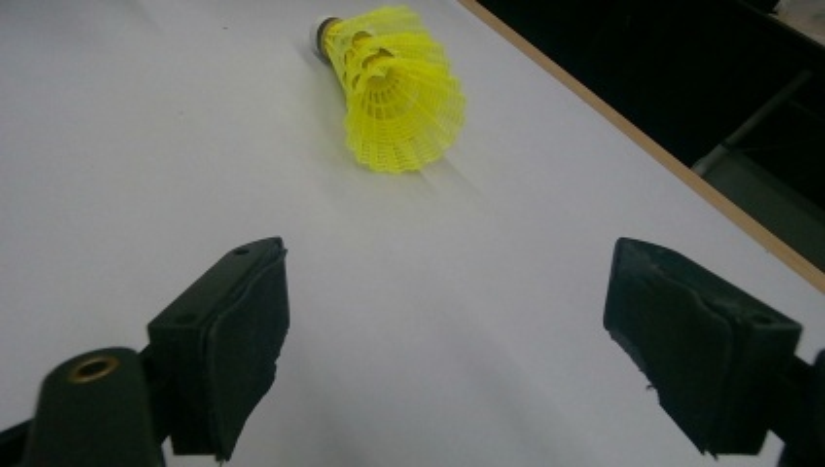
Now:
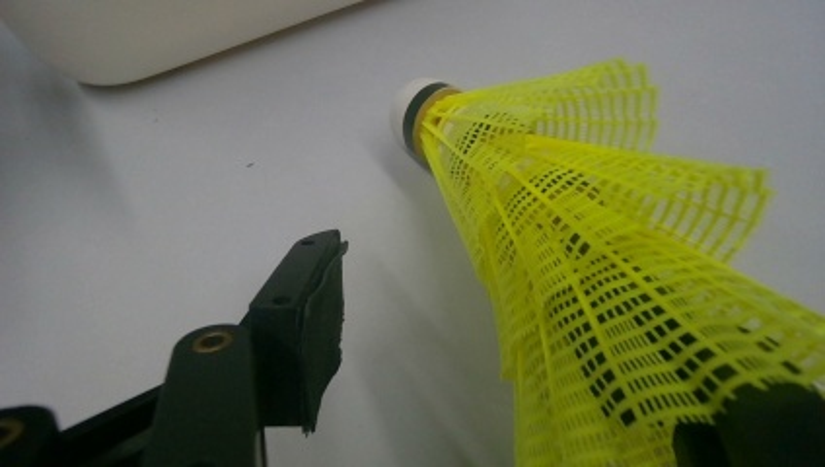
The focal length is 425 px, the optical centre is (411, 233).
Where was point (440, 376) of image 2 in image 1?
[322, 123]
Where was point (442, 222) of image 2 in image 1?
[332, 80]
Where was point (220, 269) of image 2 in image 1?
[210, 61]
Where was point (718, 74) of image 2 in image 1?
[477, 75]
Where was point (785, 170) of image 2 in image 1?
[489, 111]
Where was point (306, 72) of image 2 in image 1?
[262, 0]
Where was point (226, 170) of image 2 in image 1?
[211, 24]
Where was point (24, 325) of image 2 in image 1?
[87, 46]
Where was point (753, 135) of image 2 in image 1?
[482, 98]
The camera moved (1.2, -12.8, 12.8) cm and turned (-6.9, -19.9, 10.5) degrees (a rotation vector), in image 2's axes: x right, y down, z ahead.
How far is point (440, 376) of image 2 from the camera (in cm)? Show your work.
In image 1: (322, 123)
Lens distortion: small
Corrected for the turn = (322, 123) rotated by (6.9, 19.9, -10.5) degrees = (446, 74)
Disparity in y = 74 - 376 = -302 px
Pixels from centre = 74 - 233 = -159 px
Depth = (focal length * move down - pixels from centre * move ahead) / disparity = (425 * (-12.8) - (-159) * 12.8) / (-302) = (-5440 - (-2035.2)) / (-302) = -3404.8 / (-302) = 11.3 cm
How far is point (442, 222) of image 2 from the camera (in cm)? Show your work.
In image 1: (332, 80)
Lens distortion: small
Corrected for the turn = (332, 80) rotated by (6.9, 19.9, -10.5) degrees = (448, 26)
Disparity in y = 26 - 222 = -196 px
Pixels from centre = 26 - 233 = -207 px
Depth = (focal length * move down - pixels from centre * move ahead) / disparity = (425 * (-12.8) - (-207) * 12.8) / (-196) = (-5440 - (-2649.6)) / (-196) = -2790.4 / (-196) = 14.2 cm
